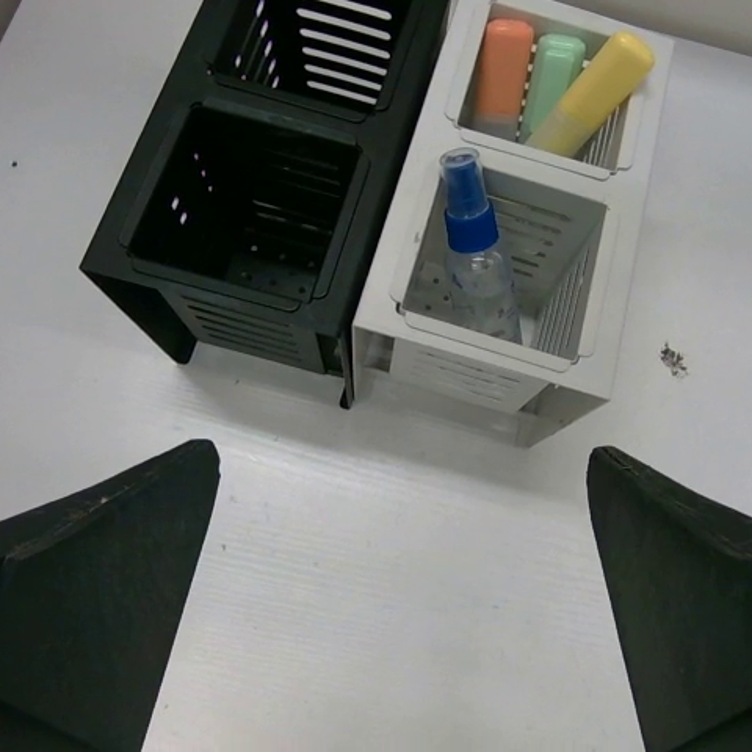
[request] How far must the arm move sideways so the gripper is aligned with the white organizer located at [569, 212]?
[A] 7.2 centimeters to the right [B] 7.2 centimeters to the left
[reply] [A] 7.2 centimeters to the right
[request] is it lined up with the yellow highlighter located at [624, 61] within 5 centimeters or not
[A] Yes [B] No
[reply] [B] No
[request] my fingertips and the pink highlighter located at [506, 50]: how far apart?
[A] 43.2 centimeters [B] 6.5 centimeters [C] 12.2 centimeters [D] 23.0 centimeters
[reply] [D] 23.0 centimeters
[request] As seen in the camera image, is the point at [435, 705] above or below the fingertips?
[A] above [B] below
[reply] [B] below
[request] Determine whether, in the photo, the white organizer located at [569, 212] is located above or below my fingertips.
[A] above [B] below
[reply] [A] above
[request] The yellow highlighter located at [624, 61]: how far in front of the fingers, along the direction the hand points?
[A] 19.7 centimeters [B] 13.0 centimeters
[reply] [A] 19.7 centimeters
